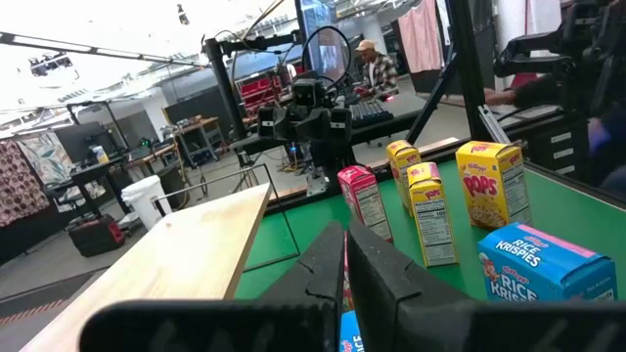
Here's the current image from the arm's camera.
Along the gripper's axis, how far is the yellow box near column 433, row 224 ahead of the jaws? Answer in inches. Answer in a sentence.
Along the gripper's pointing direction, the yellow box near column 433, row 224 lies ahead of the fingertips by 10.3 inches.
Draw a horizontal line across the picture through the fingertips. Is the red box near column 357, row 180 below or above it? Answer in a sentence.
The red box near column 357, row 180 appears above the fingertips in the picture.
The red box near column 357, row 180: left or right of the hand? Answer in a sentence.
The red box near column 357, row 180 is positioned to the gripper's right.
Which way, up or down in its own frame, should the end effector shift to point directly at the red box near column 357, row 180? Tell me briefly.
Move down.
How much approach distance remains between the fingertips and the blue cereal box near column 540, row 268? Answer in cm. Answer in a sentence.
The remaining forward travel before the fingers are even with the blue cereal box near column 540, row 268 is 8.3 centimeters.
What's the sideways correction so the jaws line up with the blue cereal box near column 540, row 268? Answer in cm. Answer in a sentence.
Centering the tool tip on the blue cereal box near column 540, row 268 calls for a sideways translation of 14.2 centimeters right.
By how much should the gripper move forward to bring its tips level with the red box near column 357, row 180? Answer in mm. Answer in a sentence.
Counting only the direction the gripper points, the red box near column 357, row 180 is ahead of the jaw tips by 353 millimeters.
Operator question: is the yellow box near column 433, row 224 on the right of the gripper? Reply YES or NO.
YES
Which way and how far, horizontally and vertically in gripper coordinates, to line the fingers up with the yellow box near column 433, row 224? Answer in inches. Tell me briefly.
Go 5.5 inches right and 5.3 inches down.
